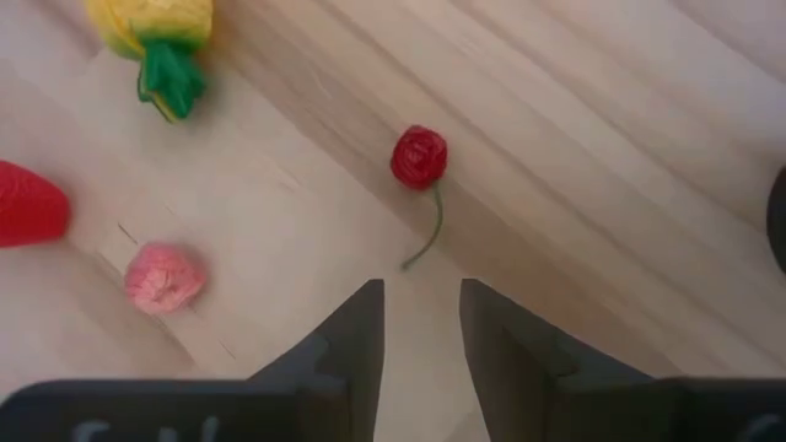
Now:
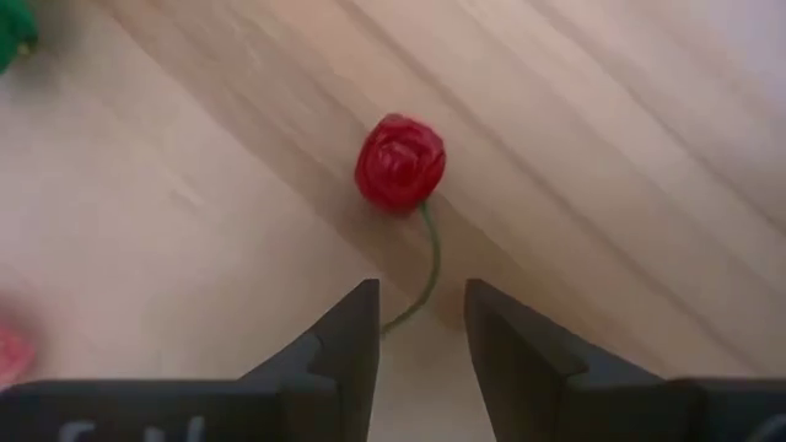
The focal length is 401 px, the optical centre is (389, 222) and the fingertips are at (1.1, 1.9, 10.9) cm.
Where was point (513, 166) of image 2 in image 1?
[500, 156]
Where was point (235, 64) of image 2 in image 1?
[315, 99]
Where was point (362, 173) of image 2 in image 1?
[395, 164]
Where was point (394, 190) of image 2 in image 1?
[415, 174]
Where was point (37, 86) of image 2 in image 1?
[201, 123]
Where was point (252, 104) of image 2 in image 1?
[326, 124]
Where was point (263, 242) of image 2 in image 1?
[336, 211]
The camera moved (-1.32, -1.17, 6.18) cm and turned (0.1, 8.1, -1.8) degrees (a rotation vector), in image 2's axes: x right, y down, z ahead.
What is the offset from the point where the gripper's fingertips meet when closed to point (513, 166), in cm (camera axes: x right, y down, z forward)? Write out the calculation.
Match in image 1: (500, 156)
Lens distortion: small
Corrected for the turn = (500, 156) rotated by (-0.1, -8.1, 1.8) degrees = (443, 161)
Shift in x = 443 - 513 = -70 px
Pixels from centre = 443 - 389 = 54 px
Depth = (focal length * move right - pixels from centre * move ahead) / shift = (401 * (-1.32) - 54 * 6.18) / (-70) = (-529.32 - 333.72) / (-70) = -863.04 / (-70) = 12.3 cm
Right of the camera = (x - centre x) * depth / focal length = (513 - 389) * 12.3 / 401 = 3.8 cm
Down from the camera = (y - centre y) * depth / focal length = (166 - 222) * 12.3 / 401 = -1.7 cm
Offset = (right, down, depth) - fingertips = (3.8, -1.7, 12.3) - (1.1, 1.9, 10.9) = (2.7, -3.6, 1.4) cm
Between the fingers? no
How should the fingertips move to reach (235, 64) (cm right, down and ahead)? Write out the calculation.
Match in image 1: (315, 99)
Lens distortion: small
Corrected for the turn = (315, 99) rotated by (-0.1, -8.1, 1.8) degrees = (259, 92)
Shift in y = 92 - 64 = 28 px
Pixels from centre = 92 - 222 = -130 px
Depth = (focal length * move down - pixels from centre * move ahead) / shift = (401 * (-1.17) - (-130) * 6.18) / 28 = (-469.17 - (-803.4)) / 28 = 334.23 / 28 = 11.9 cm
Right of the camera = (x - centre x) * depth / focal length = (235 - 389) * 11.9 / 401 = -4.6 cm
Down from the camera = (y - centre y) * depth / focal length = (64 - 222) * 11.9 / 401 = -4.7 cm
Offset = (right, down, depth) - fingertips = (-4.6, -4.7, 11.9) - (1.1, 1.9, 10.9) = (-5.7, -6.6, 1.0) cm
Between the fingers? no
